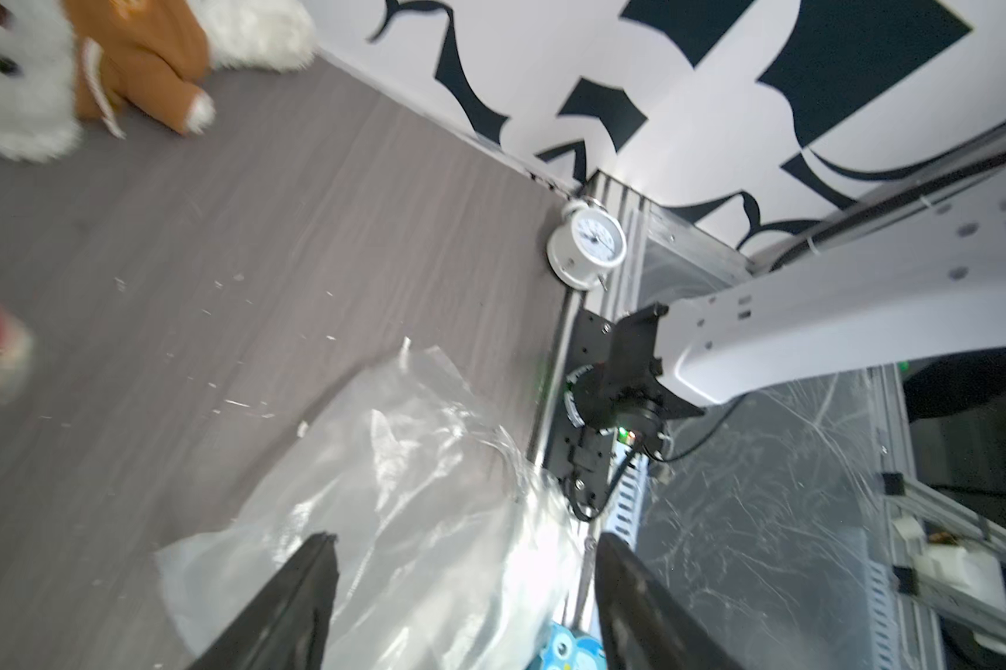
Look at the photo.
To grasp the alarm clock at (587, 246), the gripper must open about 9 cm.
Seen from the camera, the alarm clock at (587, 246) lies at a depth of 46 cm.
